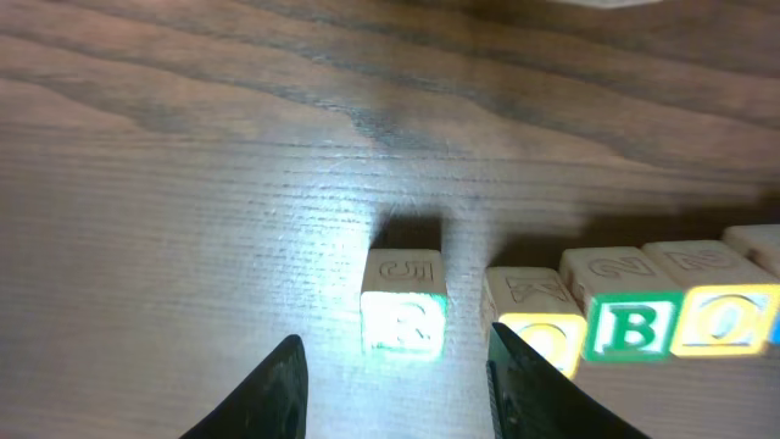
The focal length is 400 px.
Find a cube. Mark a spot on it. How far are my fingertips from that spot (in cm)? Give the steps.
Where the fingertips would meet: at (385, 363), depth ~ 9.5 cm
Cube: at (527, 298), depth ~ 14.1 cm
Ahead = object depth - fingertip depth = 14.1 - 9.5 = 4.6 cm
Right of the fingertips ~ 5.0 cm
Down from the fingertips ~ -0.6 cm
Straight-line distance = sqrt(ahead**2 + right**2 + down**2) = sqrt(4.6**2 + 5.0**2 + (-0.6)**2) = 6.8 cm
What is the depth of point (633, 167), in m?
0.143
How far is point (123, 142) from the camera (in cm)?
14.9
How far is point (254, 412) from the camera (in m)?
0.062
